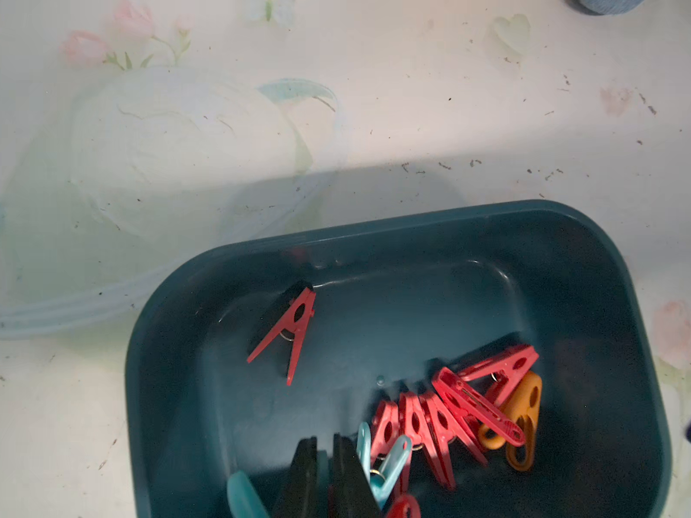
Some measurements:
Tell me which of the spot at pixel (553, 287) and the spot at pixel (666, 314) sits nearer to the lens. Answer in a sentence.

For the spot at pixel (553, 287) versus the spot at pixel (666, 314), closer to the camera is the spot at pixel (553, 287).

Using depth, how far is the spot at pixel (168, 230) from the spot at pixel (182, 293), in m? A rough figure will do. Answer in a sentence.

The estimated distance from the spot at pixel (182, 293) to the spot at pixel (168, 230) is 0.08 m.

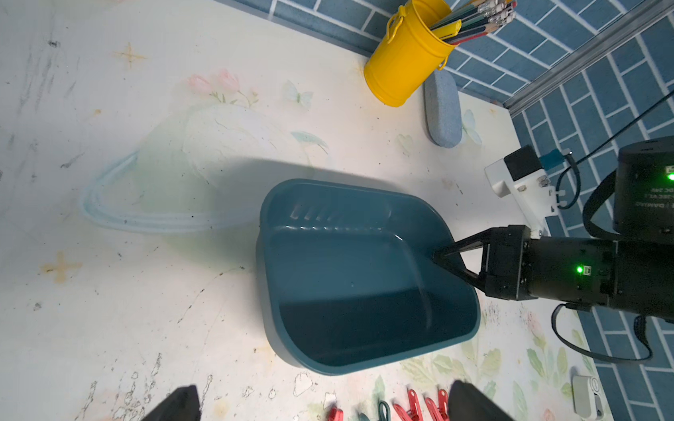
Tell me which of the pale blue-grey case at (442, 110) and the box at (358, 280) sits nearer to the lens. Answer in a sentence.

For the pale blue-grey case at (442, 110) versus the box at (358, 280), closer to the camera is the box.

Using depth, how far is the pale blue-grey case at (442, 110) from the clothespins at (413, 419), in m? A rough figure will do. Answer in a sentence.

The estimated distance from the clothespins at (413, 419) to the pale blue-grey case at (442, 110) is 0.44 m.

